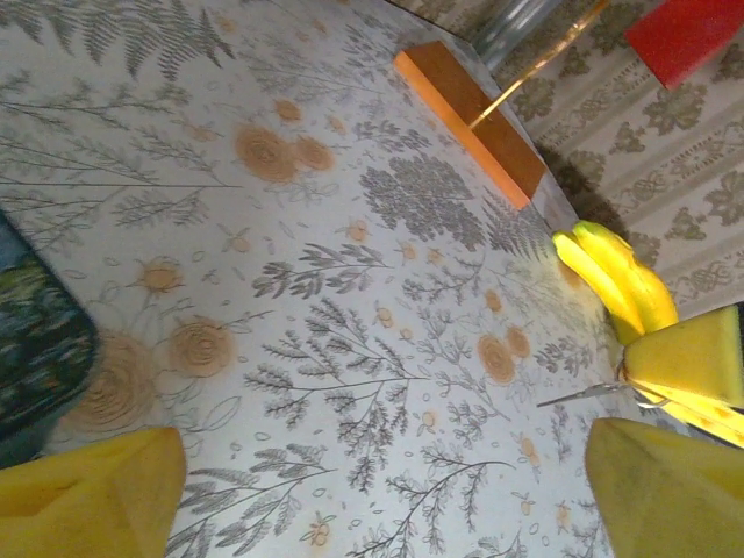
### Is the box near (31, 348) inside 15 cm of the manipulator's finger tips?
Yes.

